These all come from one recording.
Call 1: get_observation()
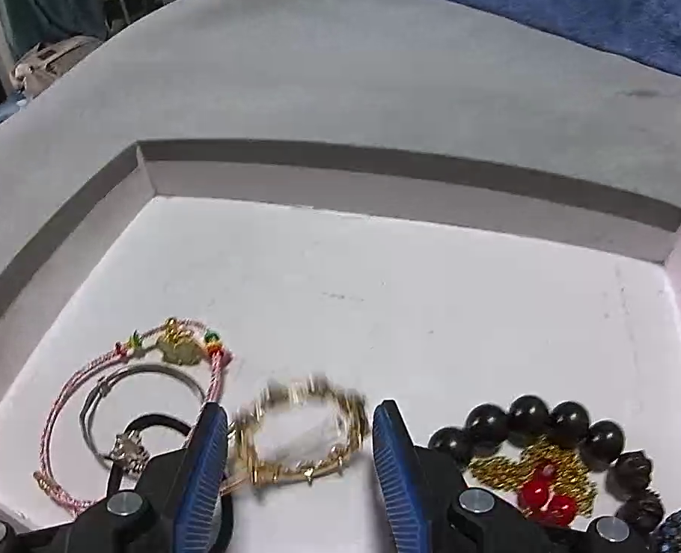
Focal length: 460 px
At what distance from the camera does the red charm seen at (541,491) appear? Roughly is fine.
12cm
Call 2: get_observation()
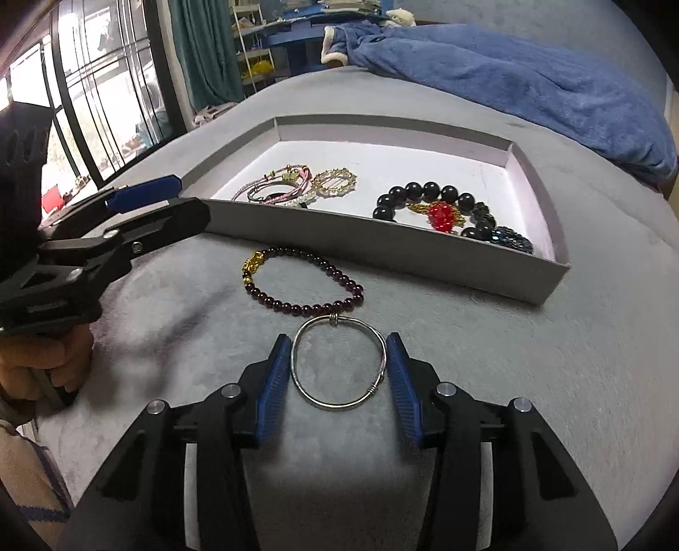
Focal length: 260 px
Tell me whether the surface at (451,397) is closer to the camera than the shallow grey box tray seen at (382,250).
yes
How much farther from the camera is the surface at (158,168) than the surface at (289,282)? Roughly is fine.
16cm
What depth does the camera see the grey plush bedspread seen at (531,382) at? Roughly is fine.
10cm
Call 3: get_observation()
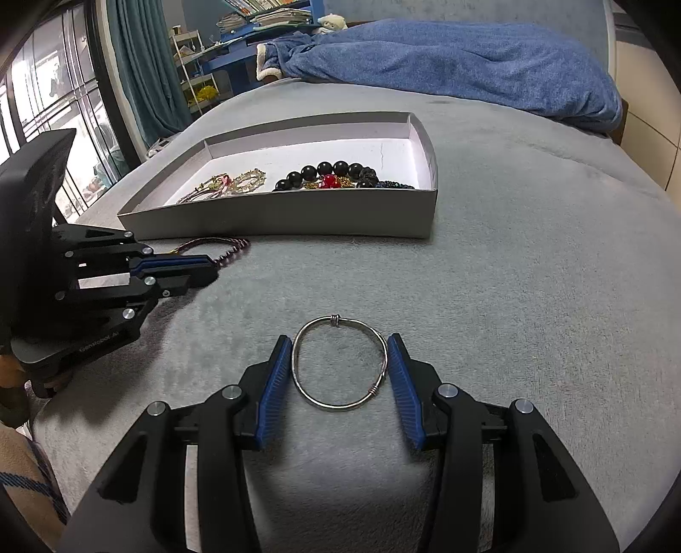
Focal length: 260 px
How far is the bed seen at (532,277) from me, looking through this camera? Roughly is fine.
13cm
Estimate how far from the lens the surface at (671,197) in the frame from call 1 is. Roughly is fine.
26cm
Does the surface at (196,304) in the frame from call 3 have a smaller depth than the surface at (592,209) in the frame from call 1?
yes
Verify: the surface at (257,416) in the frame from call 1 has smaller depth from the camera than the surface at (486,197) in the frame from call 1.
yes
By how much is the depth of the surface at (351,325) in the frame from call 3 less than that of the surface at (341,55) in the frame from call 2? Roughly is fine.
59cm
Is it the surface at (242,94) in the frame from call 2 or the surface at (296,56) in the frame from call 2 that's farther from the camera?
the surface at (242,94) in the frame from call 2
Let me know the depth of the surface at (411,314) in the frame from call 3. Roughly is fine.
13cm
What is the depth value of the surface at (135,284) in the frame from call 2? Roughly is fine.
16cm
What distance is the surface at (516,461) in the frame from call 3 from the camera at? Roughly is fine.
4cm
